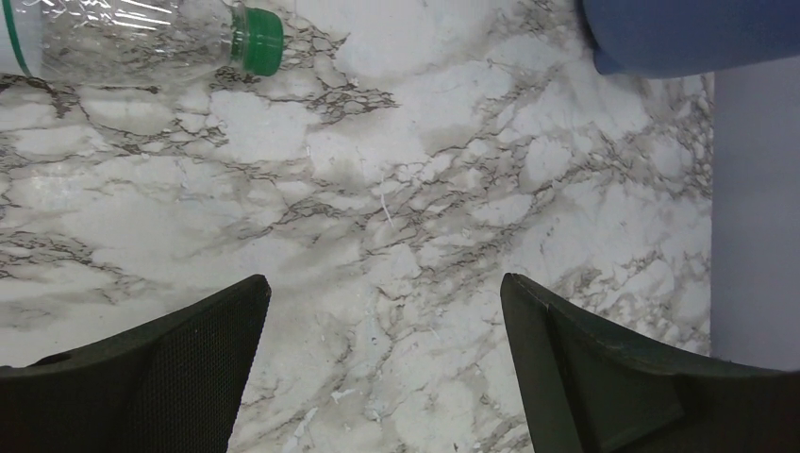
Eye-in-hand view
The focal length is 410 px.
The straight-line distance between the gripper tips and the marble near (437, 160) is 0.189 m.
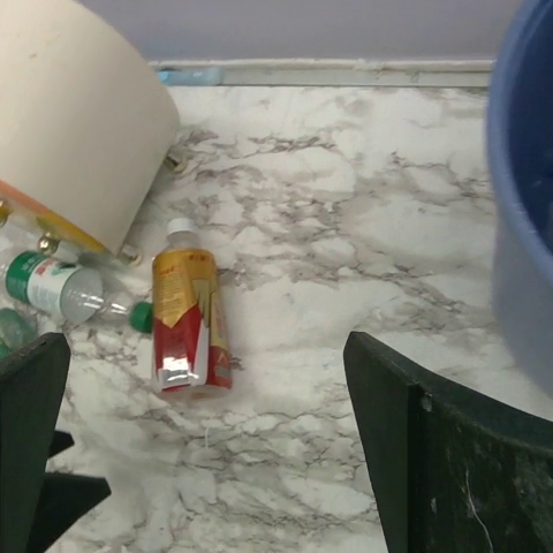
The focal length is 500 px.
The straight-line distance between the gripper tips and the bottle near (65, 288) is 0.416 m.
